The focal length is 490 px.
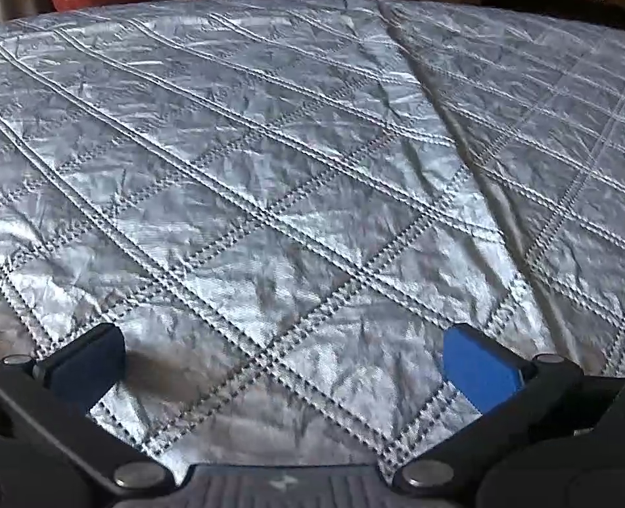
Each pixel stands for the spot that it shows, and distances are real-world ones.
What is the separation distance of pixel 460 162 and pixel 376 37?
18.0 cm

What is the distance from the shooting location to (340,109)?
0.276m

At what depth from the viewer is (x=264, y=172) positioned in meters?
0.227

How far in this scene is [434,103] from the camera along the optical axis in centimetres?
28.5

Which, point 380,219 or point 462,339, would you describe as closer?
point 462,339

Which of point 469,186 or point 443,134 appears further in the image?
point 443,134

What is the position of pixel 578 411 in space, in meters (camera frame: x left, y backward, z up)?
(-0.055, -0.088, -0.034)

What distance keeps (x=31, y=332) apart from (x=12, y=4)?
1059 millimetres

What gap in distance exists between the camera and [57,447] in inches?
2.56

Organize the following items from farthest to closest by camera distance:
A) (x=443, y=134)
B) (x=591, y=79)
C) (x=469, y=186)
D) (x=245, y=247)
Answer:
(x=591, y=79) > (x=443, y=134) > (x=469, y=186) > (x=245, y=247)

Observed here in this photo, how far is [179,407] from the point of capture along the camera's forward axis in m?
0.139

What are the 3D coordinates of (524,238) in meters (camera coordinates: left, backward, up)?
(-0.092, -0.200, 0.006)

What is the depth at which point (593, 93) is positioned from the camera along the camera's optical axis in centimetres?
32.4

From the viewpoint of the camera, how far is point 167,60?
32.4 cm

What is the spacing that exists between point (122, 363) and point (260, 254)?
0.070 m

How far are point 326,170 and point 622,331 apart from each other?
0.495ft

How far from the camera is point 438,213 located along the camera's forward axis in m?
0.209

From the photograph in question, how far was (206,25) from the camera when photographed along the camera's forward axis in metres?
0.379

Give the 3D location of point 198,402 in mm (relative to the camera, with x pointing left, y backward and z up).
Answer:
(34, -141, -45)

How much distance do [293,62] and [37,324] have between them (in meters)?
0.248

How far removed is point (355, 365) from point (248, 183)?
10.5 cm

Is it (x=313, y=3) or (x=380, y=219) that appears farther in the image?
(x=313, y=3)

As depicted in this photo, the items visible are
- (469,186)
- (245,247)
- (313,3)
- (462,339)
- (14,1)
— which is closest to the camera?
(462,339)
